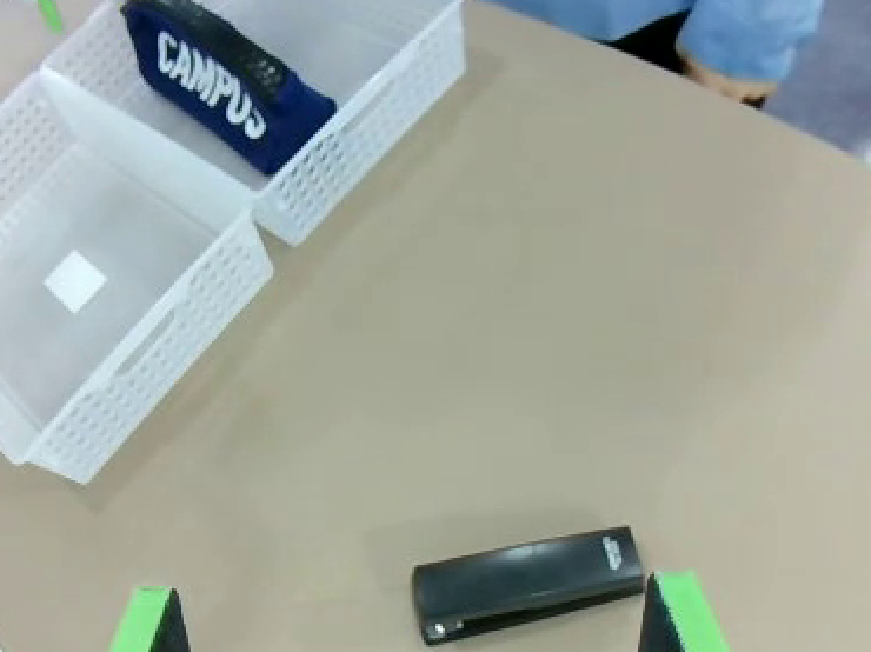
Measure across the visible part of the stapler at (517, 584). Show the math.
Real span ≈ 11.3 cm
Opposite edges: (412, 608), (638, 558)
Span in pixels = √((638 - 412)² + (608 - 558)²) = 231 px
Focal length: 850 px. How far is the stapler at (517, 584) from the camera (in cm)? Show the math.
Depth = focal length × real span / span in pixels = 850 × 11.3 / 231 = 41.6 cm
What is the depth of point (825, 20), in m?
1.743
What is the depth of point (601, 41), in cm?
71.0
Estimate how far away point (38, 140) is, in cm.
65.8
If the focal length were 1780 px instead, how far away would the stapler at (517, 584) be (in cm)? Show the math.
Depth = focal length × real span / span in pixels = 1780 × 11.3 / 231 = 87.1 cm
